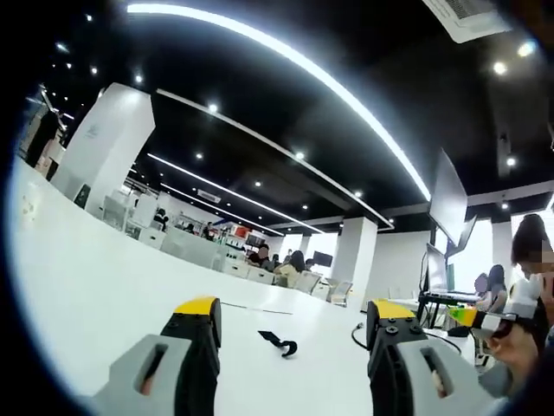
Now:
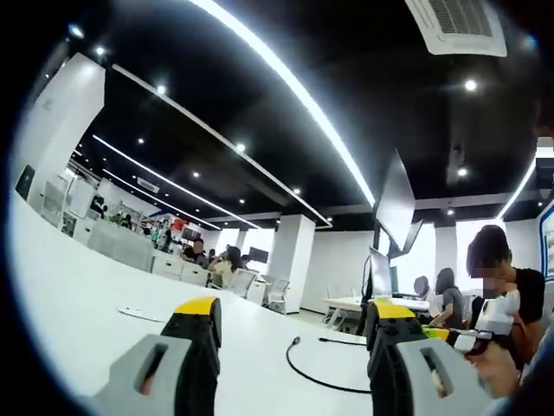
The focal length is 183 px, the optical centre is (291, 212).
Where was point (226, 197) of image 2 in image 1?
[288, 203]
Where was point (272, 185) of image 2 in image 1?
[333, 189]
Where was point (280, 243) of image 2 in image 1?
[344, 247]
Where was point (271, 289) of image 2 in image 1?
[334, 291]
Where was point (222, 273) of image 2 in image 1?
[288, 276]
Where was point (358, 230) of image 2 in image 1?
[420, 231]
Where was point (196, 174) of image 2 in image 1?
[257, 184]
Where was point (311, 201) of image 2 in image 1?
[372, 203]
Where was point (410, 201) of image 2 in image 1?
[462, 197]
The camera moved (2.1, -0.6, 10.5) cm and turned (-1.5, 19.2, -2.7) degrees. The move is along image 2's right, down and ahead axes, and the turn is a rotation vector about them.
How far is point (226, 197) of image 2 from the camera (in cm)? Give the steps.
Match in image 1: (288, 203)
Lens distortion: small
Corrected for the turn = (288, 203) rotated by (1.5, -19.2, 2.7) degrees = (224, 196)
Shift in x = 224 - 226 = -2 px, too small to triangulate
Depth ~ 519.6 cm
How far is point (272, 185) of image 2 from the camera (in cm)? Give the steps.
Match in image 1: (333, 189)
Lens distortion: small
Corrected for the turn = (333, 189) rotated by (1.5, -19.2, 2.7) degrees = (272, 185)
Shift in x = 272 - 272 = 0 px, too small to triangulate
Depth ~ 410.6 cm
